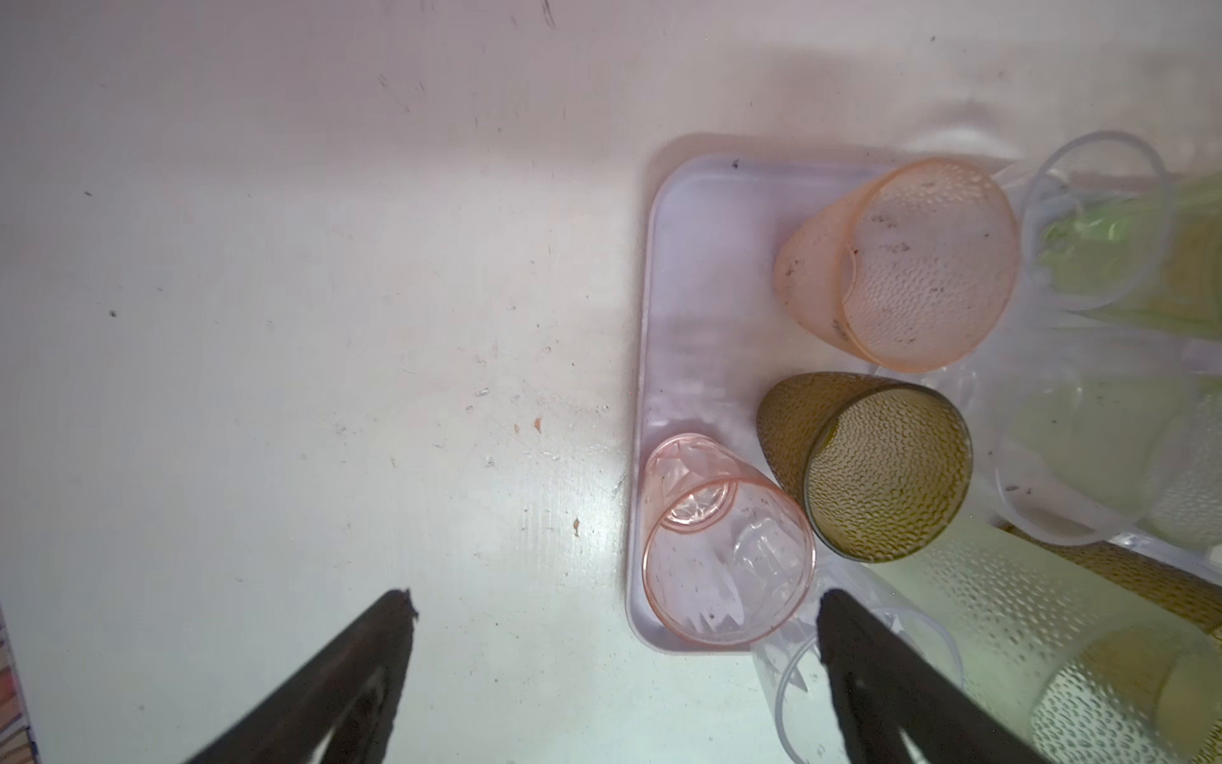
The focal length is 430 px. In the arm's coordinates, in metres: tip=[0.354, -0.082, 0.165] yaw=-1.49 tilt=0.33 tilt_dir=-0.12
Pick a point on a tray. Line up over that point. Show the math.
Tray: pixel (723, 343)
Where the gripper would land: (590, 431)
Gap right in the image ≈ 0.074 m
Gap up in the image ≈ 0.047 m
Image right, in the arm's axes = (cos(yaw), sin(yaw)) = (cos(-1.49), sin(-1.49)) = (0.081, -0.997)
Image up, in the arm's axes = (-sin(yaw), cos(yaw)) = (0.997, 0.081)
Move = gap right × image right + gap up × image up = 0.074 × (0.081, -0.997) + 0.047 × (0.997, 0.081) = (0.053, -0.070) m
Goal = tip + move = (0.354, -0.082) + (0.053, -0.070) = (0.407, -0.152) m
Length of the move = √(0.053² + (-0.070)²) = 0.088 m
Already lined up (within 0.02 m)? 0.088 ≥ 0.02, so no
